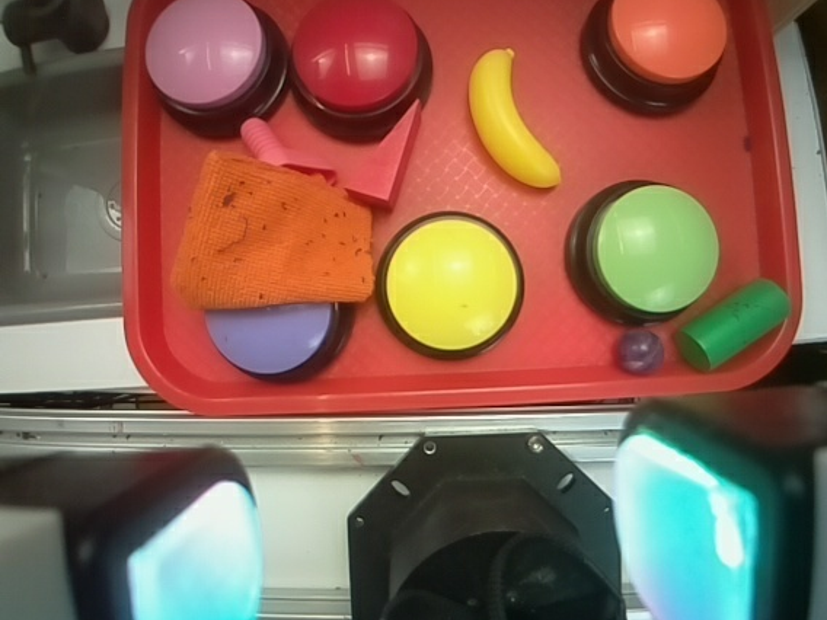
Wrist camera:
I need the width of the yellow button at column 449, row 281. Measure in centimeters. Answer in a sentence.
The width of the yellow button at column 449, row 281 is 8 cm.
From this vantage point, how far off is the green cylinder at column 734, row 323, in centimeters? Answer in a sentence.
The camera is separated from the green cylinder at column 734, row 323 by 27 cm.
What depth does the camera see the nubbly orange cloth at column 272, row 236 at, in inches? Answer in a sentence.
Relative to the camera, the nubbly orange cloth at column 272, row 236 sits at a depth of 9 in.
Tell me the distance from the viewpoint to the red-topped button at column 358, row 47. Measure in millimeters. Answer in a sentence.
Along the camera's viewing axis, the red-topped button at column 358, row 47 is 260 mm out.
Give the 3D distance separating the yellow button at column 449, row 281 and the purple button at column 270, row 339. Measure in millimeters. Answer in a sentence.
The yellow button at column 449, row 281 and the purple button at column 270, row 339 sit about 103 mm from each other.
